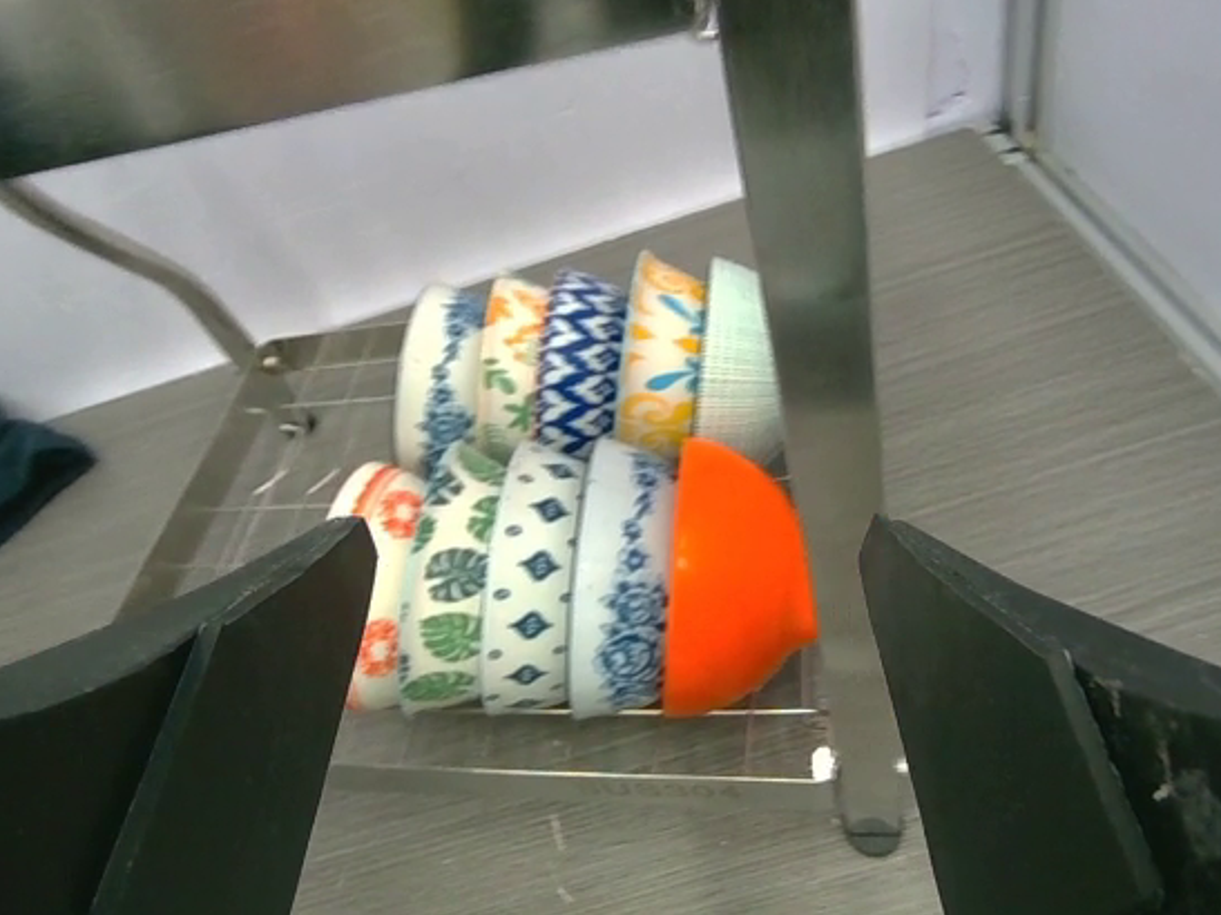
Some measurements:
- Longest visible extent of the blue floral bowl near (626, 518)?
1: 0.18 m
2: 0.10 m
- 2
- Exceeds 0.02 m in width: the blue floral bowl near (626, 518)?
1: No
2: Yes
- 2
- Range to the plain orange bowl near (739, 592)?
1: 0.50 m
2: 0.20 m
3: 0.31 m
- 3
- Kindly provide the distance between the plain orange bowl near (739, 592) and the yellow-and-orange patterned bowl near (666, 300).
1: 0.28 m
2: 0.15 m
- 2
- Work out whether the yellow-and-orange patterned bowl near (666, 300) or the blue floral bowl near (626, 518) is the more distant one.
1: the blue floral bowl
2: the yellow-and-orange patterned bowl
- 2
